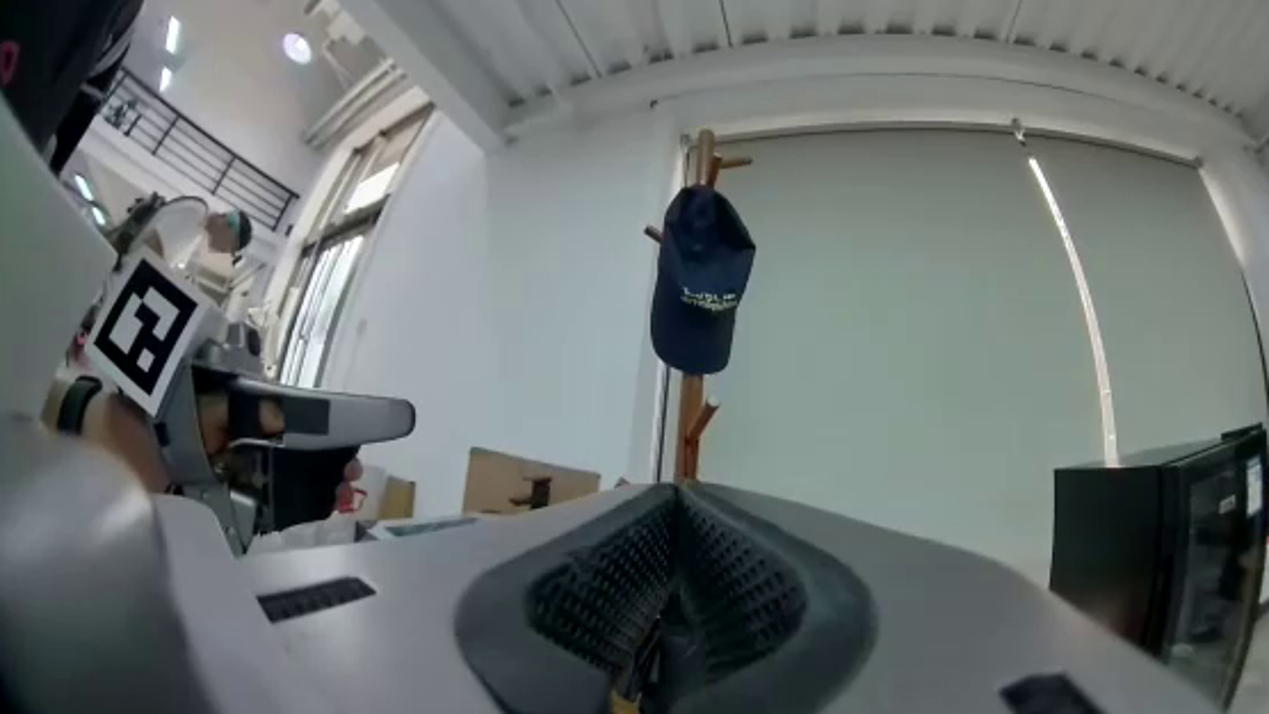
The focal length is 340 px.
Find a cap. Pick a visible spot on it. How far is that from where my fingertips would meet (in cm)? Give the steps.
Where the fingertips would meet: pixel (653, 475), depth ~ 10.7 cm
Cap: pixel (706, 254), depth ~ 55.0 cm
Forward = object depth - fingertip depth = 55.0 - 10.7 = 44.3 cm
Right of the fingertips ~ 5.8 cm
Down from the fingertips ~ -14.7 cm
Distance = sqrt(forward**2 + right**2 + down**2) = sqrt(44.3**2 + 5.8**2 + (-14.7)**2) = 47.0 cm
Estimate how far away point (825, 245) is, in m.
1.382
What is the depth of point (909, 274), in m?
1.229
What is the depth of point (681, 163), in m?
1.754
